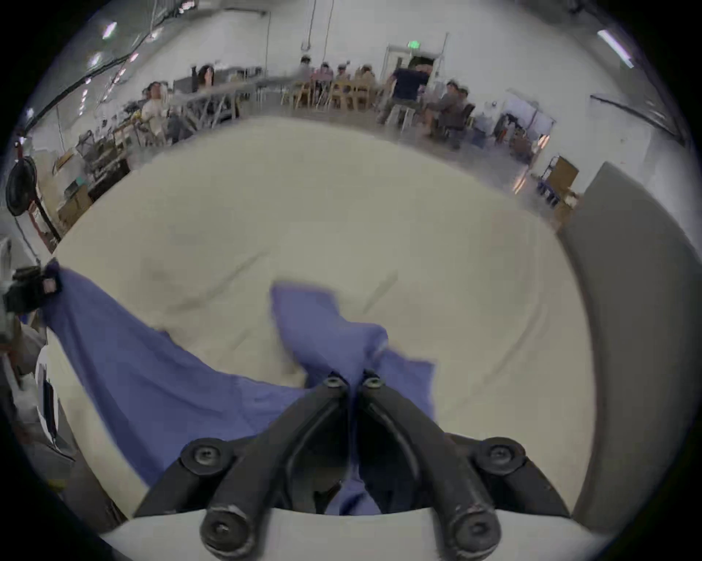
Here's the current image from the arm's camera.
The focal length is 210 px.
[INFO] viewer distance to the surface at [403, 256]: 387 mm
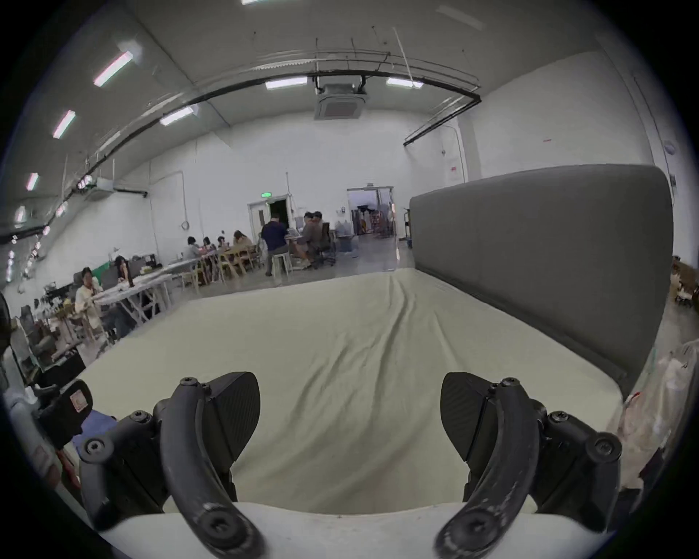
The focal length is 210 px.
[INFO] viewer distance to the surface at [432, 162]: 7013 mm
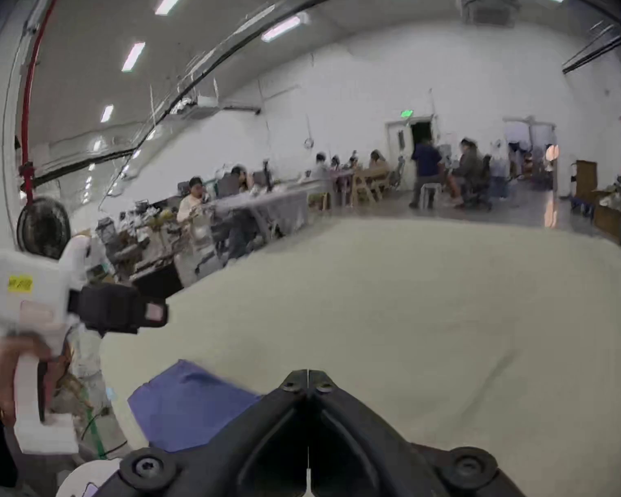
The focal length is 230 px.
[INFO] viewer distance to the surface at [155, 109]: 5741 mm
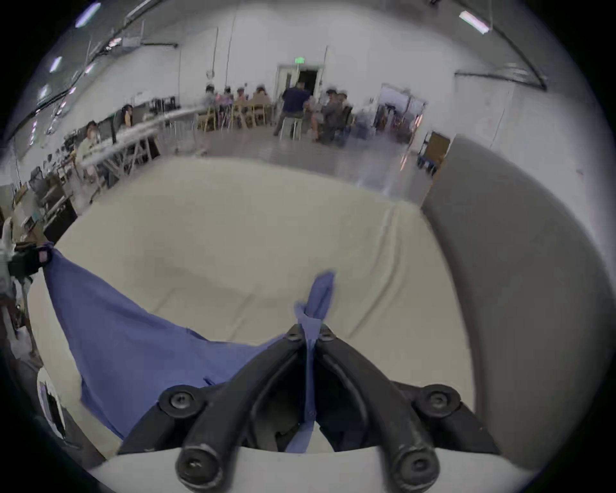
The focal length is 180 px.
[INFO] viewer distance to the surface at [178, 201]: 667 mm
